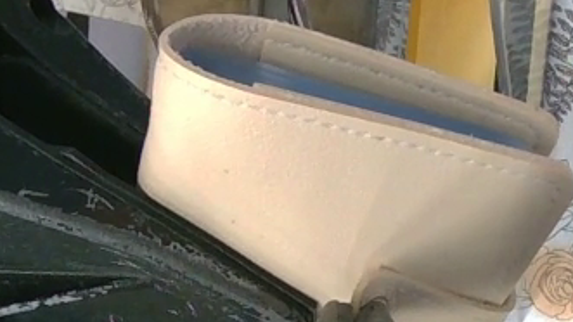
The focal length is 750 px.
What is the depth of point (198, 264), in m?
0.146
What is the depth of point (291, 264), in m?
0.145
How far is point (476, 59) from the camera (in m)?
0.297
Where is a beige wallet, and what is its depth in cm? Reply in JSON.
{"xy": [381, 208], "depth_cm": 13.2}
